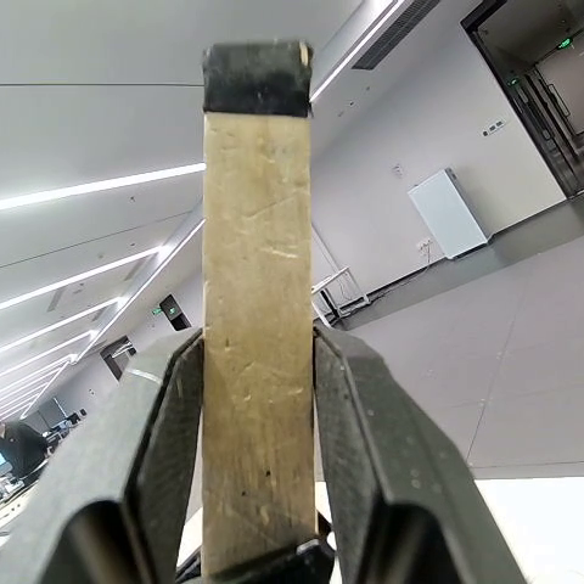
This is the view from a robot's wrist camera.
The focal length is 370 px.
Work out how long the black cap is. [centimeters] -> 2.8
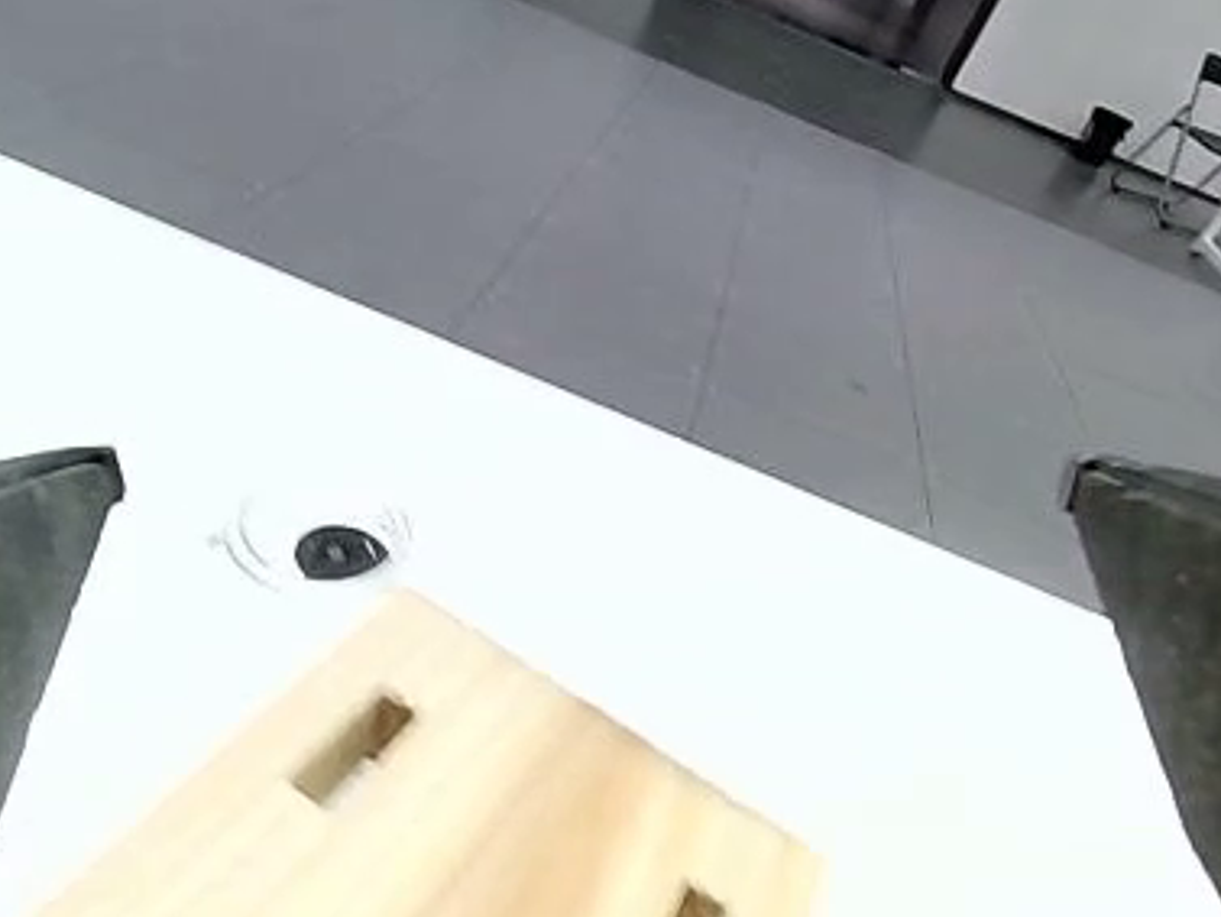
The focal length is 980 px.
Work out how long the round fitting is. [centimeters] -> 6.8
